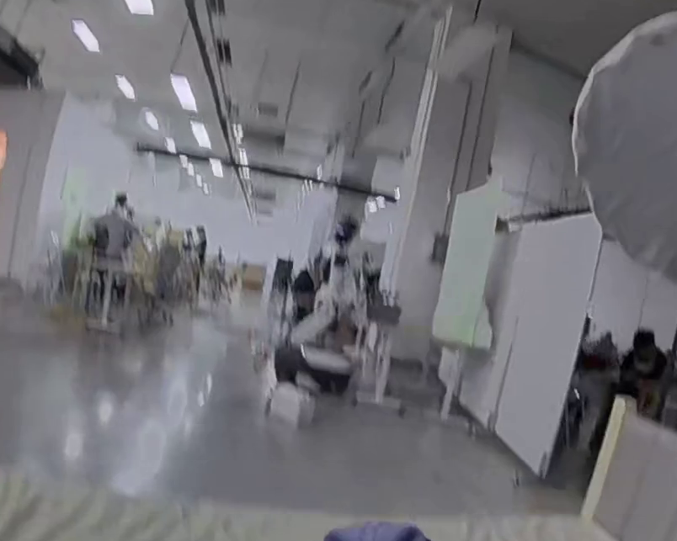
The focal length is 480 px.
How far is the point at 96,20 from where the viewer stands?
21.889ft

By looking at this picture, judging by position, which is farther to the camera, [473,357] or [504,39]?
[504,39]

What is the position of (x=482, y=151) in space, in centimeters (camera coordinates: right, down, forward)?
(194.0, -169.2, 632.6)

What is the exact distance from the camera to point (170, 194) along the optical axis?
7438 mm

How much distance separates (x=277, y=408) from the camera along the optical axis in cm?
336.7

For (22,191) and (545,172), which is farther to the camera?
(545,172)

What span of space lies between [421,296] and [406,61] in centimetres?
379.7

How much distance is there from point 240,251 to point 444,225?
10.928 ft

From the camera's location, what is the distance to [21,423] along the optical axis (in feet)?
7.39

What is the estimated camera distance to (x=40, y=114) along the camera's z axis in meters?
6.07

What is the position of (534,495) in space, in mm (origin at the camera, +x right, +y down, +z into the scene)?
(1194, 1347, 2526)

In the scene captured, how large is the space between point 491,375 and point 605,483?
9.243 feet

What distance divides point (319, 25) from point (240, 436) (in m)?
6.58

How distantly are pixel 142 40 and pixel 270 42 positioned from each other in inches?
84.63

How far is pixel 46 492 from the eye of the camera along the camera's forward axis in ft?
2.85

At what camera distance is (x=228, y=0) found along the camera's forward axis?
272.41 inches

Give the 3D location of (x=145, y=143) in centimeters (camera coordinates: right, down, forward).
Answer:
(-318.9, -218.2, 749.9)

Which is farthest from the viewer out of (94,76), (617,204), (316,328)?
(94,76)

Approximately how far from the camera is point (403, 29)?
650.0cm

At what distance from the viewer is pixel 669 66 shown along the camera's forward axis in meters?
0.96

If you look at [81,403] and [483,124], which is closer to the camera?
[81,403]

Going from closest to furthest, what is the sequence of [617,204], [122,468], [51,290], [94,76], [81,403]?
[617,204], [122,468], [81,403], [51,290], [94,76]

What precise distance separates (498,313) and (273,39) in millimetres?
6245
